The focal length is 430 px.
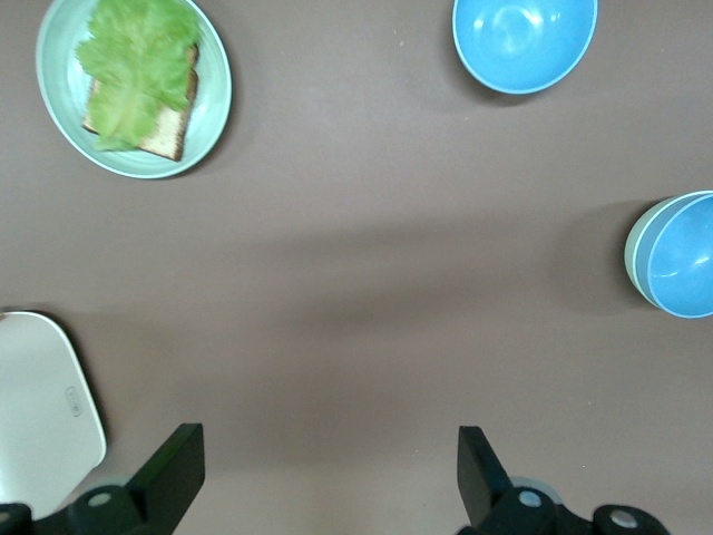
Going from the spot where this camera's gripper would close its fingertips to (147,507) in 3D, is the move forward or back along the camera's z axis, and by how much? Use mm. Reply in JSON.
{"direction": "back", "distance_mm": 52}

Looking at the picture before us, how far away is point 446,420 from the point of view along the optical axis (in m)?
0.570

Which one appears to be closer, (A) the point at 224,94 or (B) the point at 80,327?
(A) the point at 224,94

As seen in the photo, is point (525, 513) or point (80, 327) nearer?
point (525, 513)

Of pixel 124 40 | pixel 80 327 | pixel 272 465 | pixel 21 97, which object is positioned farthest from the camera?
pixel 272 465

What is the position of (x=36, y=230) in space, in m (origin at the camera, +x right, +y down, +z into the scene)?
(-0.385, -0.050, 0.509)

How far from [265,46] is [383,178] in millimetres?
187

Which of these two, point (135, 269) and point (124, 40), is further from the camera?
point (135, 269)

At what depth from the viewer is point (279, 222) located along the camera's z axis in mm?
503

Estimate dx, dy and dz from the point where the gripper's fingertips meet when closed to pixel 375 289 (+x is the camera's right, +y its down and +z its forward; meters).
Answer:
(0.030, -0.042, 0.359)

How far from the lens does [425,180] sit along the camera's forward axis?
0.488 metres

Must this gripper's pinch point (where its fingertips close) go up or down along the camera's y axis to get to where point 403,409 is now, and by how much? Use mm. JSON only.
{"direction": "down", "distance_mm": 118}

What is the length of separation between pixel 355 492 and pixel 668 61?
64.4 centimetres

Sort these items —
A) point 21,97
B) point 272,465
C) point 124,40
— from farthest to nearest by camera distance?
point 272,465 > point 21,97 > point 124,40

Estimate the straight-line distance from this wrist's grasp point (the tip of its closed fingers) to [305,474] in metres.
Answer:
0.489

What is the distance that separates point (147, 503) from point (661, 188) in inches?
22.39

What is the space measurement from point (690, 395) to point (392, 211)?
1.499 ft

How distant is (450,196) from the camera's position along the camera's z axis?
19.38 inches

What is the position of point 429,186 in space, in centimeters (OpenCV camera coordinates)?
(7.9, -9.7, 49.0)

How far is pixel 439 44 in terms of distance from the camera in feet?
1.477

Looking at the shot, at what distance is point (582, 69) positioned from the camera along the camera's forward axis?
45.4 centimetres

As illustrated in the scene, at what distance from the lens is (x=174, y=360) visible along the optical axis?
55.0 cm

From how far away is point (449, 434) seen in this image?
0.576 metres

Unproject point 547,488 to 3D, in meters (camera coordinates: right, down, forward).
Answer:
(0.260, 0.300, 0.594)

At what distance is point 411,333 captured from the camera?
538 millimetres

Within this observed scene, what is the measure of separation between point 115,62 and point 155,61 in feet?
0.130

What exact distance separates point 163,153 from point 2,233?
23.2cm
